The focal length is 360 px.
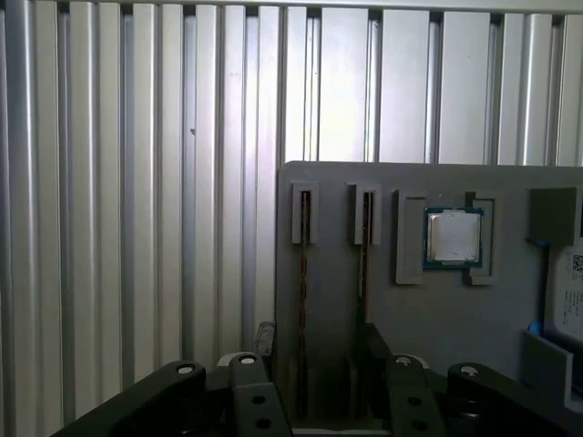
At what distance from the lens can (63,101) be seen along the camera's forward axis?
231mm

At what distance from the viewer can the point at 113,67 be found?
22.9cm

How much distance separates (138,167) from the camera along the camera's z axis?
232mm

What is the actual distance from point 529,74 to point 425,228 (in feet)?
0.408

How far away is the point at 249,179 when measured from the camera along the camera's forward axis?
23.3 cm

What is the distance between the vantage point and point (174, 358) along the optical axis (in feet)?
0.783

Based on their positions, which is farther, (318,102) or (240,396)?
(318,102)

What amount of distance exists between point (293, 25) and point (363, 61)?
0.051 meters

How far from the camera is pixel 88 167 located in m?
0.232

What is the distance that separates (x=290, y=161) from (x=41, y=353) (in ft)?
0.688

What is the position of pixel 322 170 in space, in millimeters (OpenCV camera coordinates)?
(19, -32, 226)

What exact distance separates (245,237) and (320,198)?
55 mm

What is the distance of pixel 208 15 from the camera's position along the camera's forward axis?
22.8 cm

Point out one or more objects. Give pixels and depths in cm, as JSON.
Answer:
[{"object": "square silver CPU", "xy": [453, 237], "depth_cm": 21.7}, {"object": "grey holder tray", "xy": [438, 329], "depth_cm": 23.3}]

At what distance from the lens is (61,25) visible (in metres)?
0.229

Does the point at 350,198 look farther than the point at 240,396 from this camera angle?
Yes

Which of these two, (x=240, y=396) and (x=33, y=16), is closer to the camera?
(x=240, y=396)

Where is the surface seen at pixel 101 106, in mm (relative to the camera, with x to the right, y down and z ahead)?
(-123, -75, 230)
